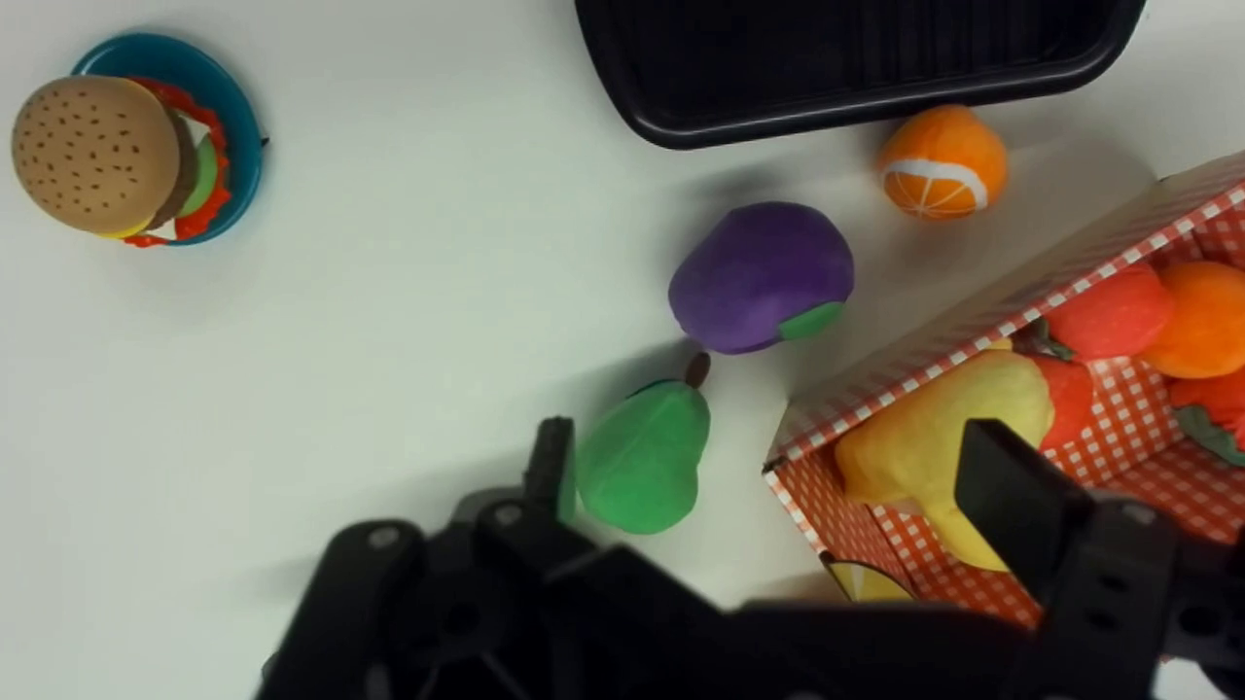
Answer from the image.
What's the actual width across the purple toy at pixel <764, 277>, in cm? approximately 8.6 cm
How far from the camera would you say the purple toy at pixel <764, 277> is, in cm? approximately 31.4 cm
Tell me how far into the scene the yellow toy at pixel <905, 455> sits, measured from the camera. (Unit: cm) approximately 30.8 cm
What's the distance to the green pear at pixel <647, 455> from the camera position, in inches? approximately 13.3 in
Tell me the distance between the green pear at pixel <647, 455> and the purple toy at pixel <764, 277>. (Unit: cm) approximately 9.9 cm
